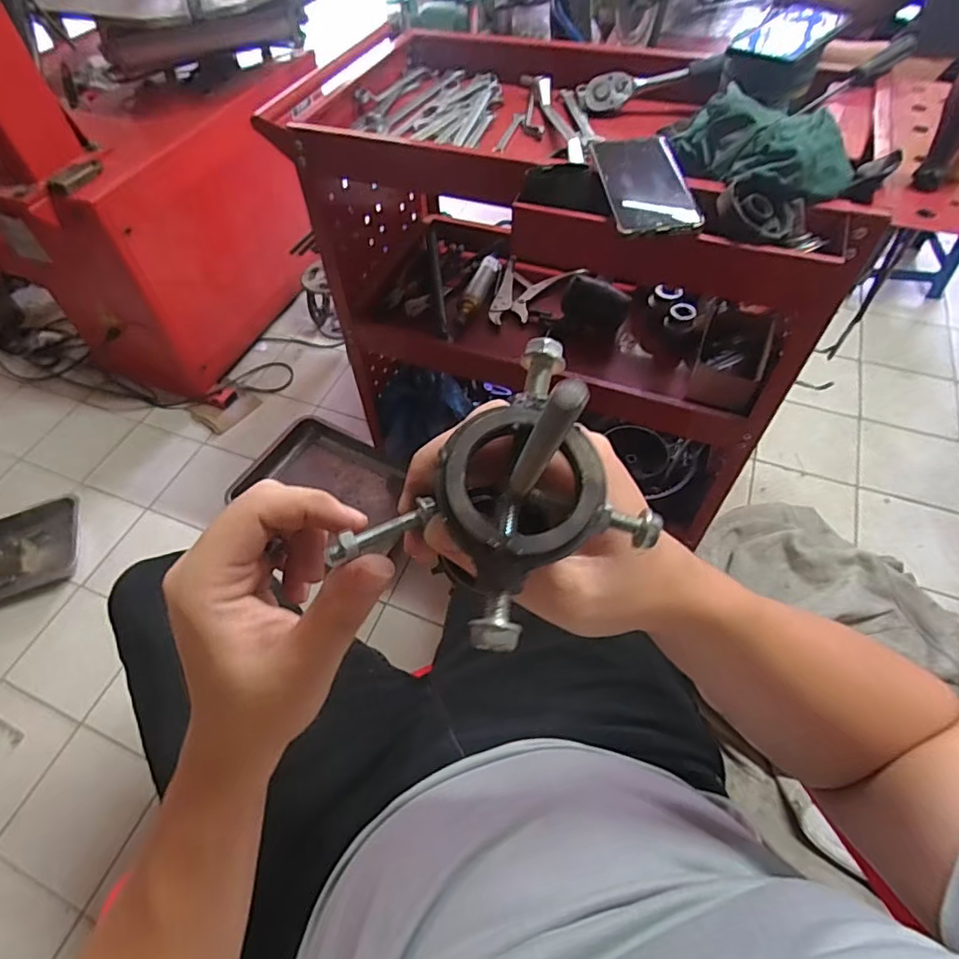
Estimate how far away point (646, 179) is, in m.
0.534
